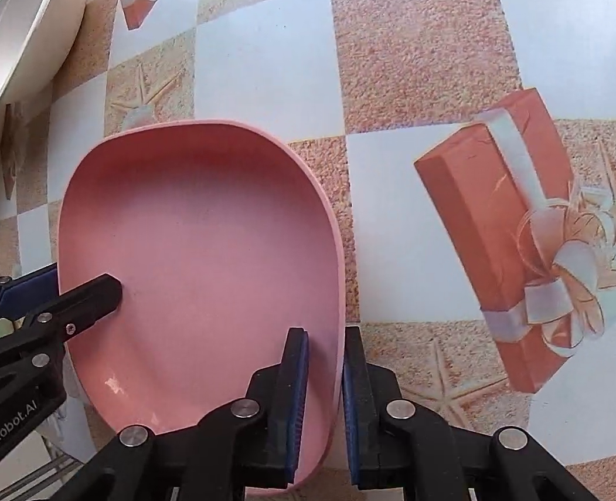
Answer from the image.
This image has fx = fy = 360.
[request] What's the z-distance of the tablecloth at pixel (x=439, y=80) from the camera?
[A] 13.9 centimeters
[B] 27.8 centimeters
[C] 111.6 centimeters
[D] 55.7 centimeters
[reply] A
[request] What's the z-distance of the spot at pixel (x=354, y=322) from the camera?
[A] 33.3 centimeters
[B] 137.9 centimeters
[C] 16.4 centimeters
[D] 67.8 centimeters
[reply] C
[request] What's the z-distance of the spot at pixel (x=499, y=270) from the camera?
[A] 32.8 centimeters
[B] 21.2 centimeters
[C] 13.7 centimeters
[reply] C
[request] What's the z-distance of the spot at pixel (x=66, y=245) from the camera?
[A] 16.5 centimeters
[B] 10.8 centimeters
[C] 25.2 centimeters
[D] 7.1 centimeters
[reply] A
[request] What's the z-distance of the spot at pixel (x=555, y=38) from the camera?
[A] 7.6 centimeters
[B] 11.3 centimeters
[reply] B
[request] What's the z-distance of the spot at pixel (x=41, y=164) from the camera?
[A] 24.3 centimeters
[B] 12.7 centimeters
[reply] A
